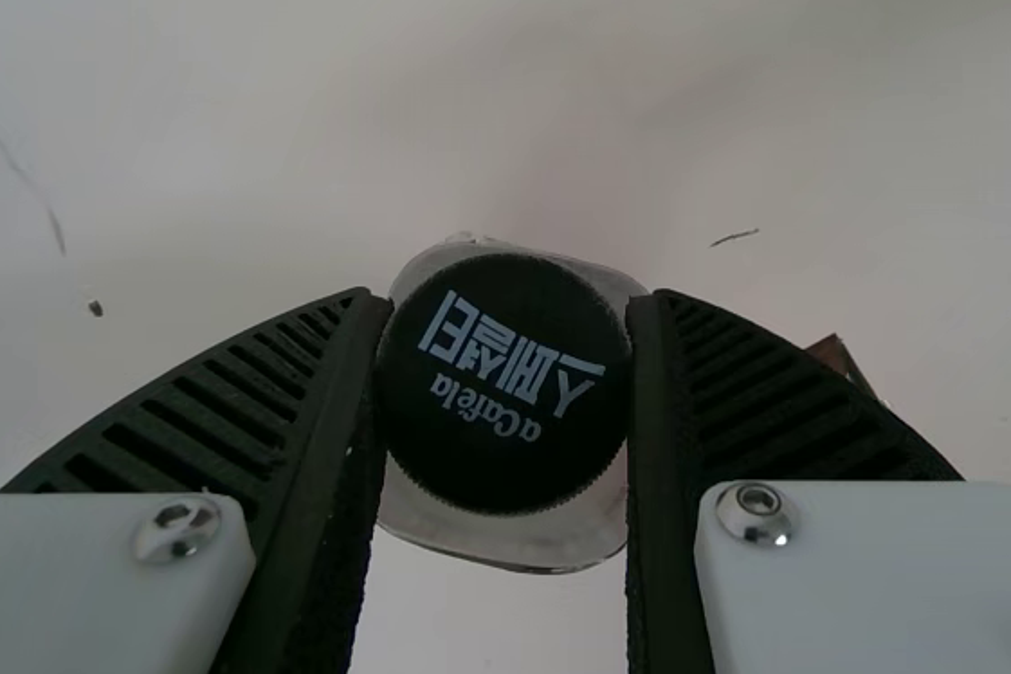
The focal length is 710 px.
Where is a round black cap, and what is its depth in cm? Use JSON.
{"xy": [501, 363], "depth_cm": 10.5}
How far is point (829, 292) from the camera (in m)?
0.301
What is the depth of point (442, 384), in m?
0.104
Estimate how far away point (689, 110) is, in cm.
31.9
